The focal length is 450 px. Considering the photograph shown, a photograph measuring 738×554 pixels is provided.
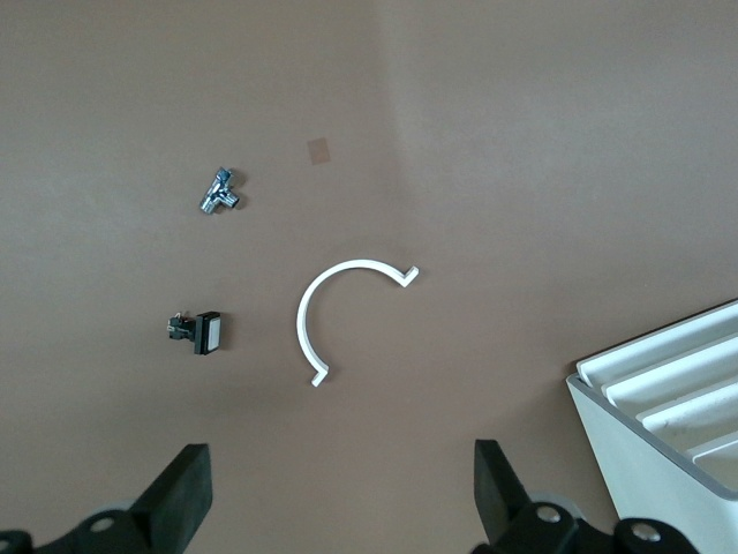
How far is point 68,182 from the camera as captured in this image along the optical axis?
1.835ft

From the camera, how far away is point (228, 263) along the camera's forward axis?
1.880 feet

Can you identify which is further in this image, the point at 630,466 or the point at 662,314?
the point at 662,314

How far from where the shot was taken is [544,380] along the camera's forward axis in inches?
23.35

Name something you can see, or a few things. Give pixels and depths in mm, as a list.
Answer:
- cabinet [646,451]: 418 mm

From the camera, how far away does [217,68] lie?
21.44 inches

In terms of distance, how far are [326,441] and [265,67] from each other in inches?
19.13

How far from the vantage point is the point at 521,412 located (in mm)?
598

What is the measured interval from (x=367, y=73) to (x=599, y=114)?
294 millimetres

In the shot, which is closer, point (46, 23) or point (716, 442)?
point (716, 442)

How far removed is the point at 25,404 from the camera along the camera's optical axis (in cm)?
59.3

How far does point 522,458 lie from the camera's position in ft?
1.986

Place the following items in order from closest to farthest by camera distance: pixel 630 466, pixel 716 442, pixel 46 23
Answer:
1. pixel 716 442
2. pixel 630 466
3. pixel 46 23

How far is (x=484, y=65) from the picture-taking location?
0.547 meters

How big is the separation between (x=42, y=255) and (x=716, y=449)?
30.09 inches

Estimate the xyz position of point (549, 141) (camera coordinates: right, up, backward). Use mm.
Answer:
(222, 176, -558)

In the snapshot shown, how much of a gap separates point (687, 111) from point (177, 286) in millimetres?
684

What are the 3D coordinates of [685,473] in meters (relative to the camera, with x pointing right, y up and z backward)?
(0.254, -0.155, -0.359)
